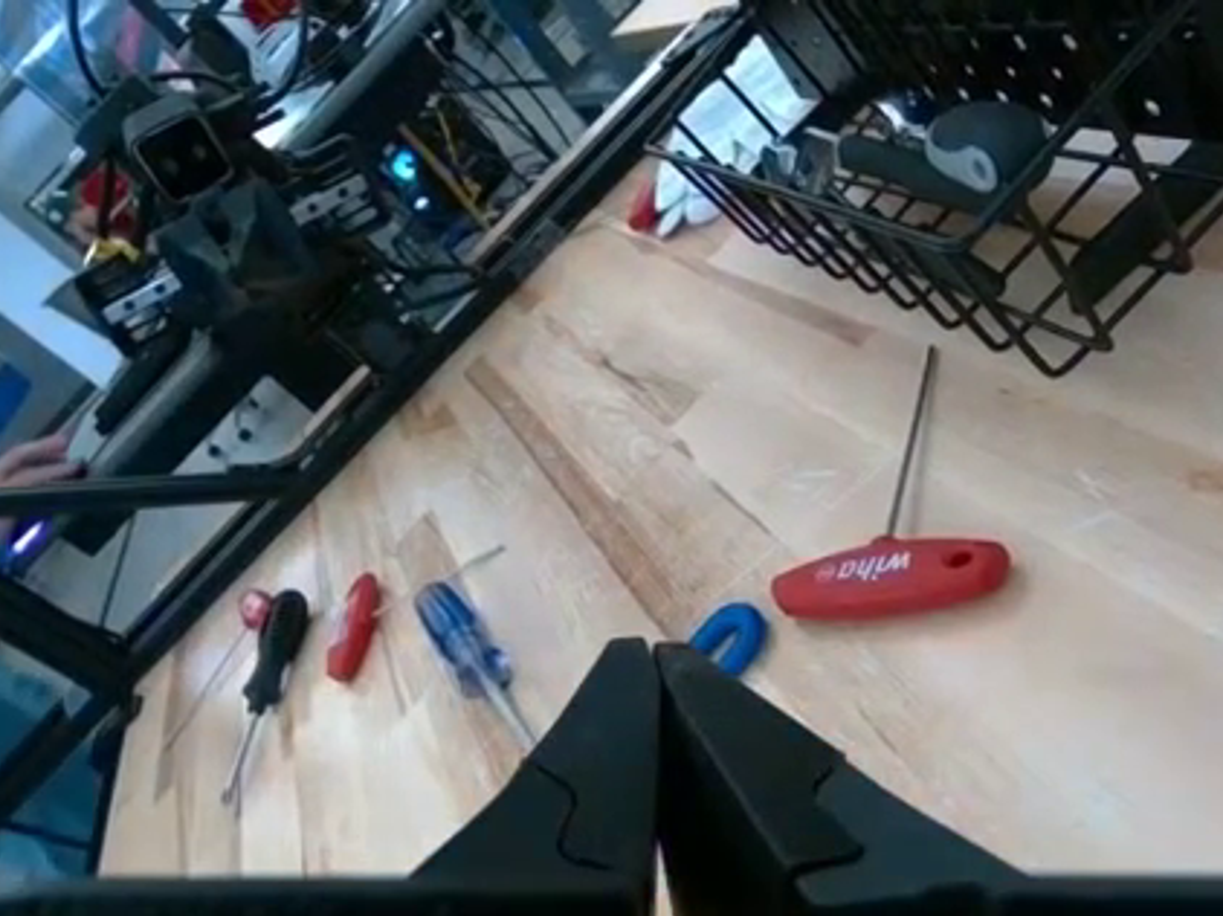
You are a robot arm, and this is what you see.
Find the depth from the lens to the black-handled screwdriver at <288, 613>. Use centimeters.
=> Roughly 59.8 centimeters.
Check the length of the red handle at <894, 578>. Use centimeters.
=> Roughly 7.6 centimeters.
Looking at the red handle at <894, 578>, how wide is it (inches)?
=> Roughly 0.9 inches.
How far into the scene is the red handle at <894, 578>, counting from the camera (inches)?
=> Roughly 10.9 inches.
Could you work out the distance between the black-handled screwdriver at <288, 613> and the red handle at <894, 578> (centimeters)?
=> Roughly 42.2 centimeters.
